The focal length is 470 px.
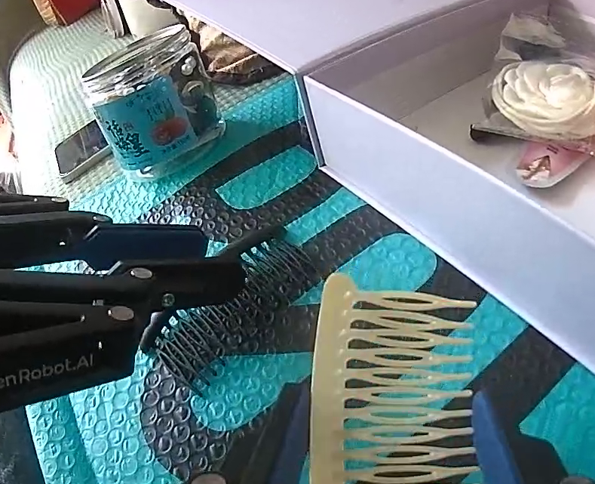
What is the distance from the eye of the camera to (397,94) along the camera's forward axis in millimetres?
255

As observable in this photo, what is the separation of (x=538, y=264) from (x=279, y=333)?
108mm

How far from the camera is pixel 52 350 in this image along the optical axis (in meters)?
0.094

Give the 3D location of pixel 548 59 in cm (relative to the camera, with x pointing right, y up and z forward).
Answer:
(14.6, 11.5, 23.5)

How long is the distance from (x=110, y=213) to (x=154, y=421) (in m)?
0.155

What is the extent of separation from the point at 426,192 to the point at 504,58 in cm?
12.7

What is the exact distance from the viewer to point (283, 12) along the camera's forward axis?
26.4cm

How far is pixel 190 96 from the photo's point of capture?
0.279 metres

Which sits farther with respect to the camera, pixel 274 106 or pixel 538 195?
pixel 274 106

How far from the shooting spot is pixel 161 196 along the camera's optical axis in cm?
28.3

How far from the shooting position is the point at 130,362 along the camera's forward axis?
4.32 inches

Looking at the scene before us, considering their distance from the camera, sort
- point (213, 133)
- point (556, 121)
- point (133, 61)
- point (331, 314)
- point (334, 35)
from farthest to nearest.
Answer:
point (213, 133) > point (133, 61) > point (334, 35) > point (556, 121) > point (331, 314)

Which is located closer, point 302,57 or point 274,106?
point 302,57

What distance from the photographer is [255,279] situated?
21.6cm

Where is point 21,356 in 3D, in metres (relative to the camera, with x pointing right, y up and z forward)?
(-0.064, -0.024, 0.090)

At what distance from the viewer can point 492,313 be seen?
0.565ft

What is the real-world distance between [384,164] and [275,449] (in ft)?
0.454

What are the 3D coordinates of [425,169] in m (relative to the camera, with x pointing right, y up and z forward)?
(0.049, 0.028, 0.172)

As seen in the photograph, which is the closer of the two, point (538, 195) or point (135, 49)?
point (538, 195)

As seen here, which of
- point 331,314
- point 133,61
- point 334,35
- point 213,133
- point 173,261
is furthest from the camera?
point 213,133

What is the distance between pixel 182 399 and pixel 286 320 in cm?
5.7

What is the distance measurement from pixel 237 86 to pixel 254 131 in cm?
8.5

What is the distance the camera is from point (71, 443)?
0.562 ft
